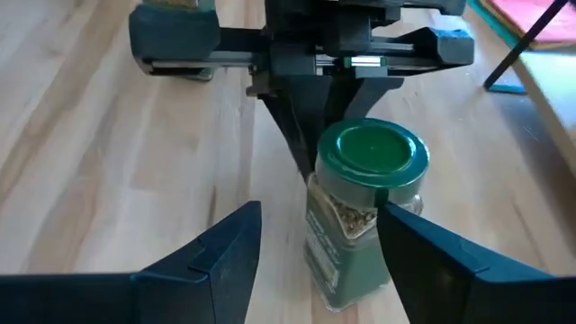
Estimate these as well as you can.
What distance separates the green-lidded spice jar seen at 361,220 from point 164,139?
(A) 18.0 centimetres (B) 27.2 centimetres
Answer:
A
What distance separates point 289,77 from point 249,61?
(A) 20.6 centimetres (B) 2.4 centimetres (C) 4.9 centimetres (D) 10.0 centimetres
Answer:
B
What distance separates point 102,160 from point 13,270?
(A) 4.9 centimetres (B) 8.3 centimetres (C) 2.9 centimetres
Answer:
B
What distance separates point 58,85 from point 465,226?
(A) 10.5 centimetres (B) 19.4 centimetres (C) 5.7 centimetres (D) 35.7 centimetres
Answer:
D
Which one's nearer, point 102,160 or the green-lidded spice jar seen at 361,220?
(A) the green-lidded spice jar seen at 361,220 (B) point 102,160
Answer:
A
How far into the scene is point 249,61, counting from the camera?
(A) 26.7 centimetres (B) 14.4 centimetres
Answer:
B
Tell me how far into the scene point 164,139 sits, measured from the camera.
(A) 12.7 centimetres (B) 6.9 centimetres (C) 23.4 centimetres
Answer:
C
